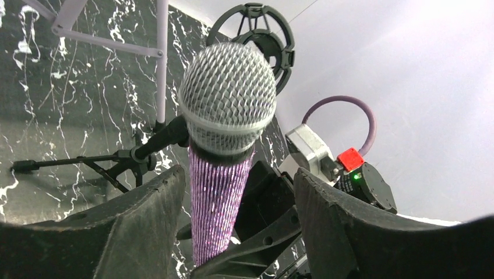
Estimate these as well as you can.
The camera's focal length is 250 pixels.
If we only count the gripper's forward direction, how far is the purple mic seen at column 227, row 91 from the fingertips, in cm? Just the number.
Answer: 0.7
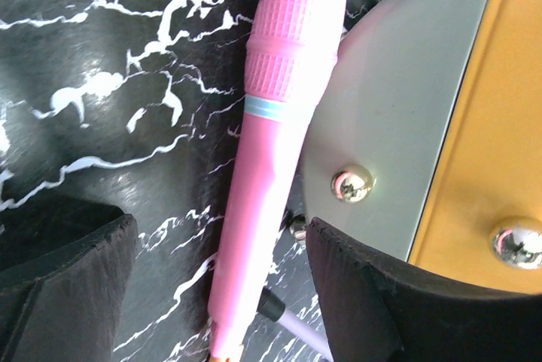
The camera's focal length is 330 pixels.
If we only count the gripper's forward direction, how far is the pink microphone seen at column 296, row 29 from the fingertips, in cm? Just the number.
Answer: 5.9
